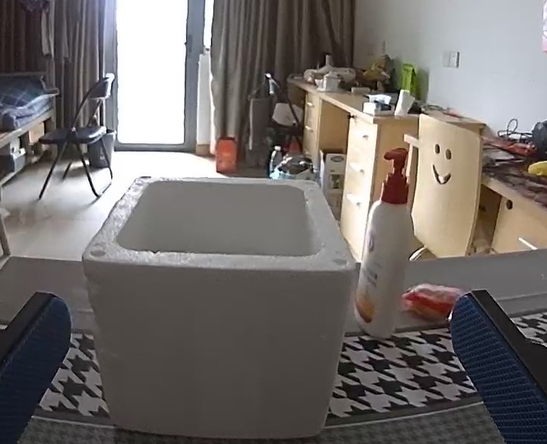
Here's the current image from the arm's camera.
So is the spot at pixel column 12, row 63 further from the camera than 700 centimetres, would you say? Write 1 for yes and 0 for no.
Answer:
0
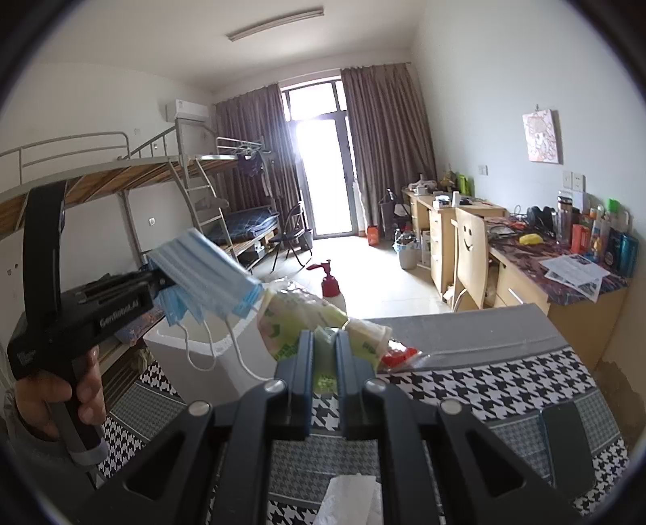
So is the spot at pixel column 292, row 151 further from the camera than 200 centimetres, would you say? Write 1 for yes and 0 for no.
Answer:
1
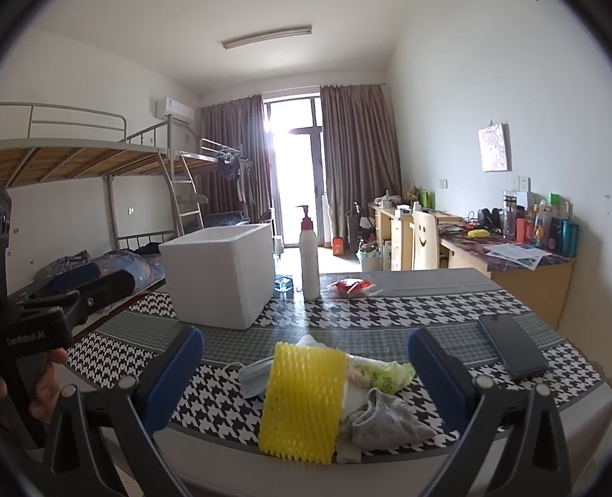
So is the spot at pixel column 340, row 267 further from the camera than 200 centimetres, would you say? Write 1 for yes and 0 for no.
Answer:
1
